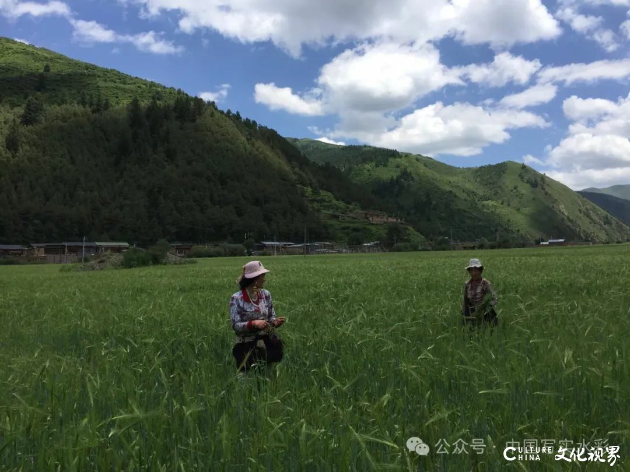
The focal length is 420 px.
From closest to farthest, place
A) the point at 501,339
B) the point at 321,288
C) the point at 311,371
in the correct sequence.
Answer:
the point at 311,371 < the point at 501,339 < the point at 321,288

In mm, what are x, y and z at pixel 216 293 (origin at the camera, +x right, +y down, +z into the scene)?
(-3814, 2229, 16469)

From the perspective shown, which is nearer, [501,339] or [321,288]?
[501,339]

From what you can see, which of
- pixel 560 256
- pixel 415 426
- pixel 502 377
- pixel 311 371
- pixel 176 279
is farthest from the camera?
pixel 560 256

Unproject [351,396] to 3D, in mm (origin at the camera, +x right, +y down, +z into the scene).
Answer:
(380, 1676, 4426)

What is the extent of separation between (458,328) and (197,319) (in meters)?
5.51

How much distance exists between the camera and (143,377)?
17.9ft

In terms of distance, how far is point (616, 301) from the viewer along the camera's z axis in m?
9.62

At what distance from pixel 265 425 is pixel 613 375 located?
12.1 feet

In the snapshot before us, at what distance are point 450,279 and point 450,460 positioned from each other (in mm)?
15316

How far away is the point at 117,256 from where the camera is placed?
163 feet

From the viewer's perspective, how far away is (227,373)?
5629 millimetres

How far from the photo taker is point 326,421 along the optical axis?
3.58m

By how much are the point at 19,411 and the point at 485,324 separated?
21.9ft

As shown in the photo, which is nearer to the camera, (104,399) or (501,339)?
(104,399)

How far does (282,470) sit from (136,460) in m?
1.12

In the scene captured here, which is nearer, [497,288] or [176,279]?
[497,288]

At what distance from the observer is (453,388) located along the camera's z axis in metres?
4.47

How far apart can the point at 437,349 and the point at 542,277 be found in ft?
40.8

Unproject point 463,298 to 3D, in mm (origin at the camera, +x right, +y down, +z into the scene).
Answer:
(2723, 1150, 7785)

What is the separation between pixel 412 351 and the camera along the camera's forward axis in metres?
6.11

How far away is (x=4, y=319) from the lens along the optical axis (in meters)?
11.3

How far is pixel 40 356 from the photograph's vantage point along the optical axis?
22.6 feet
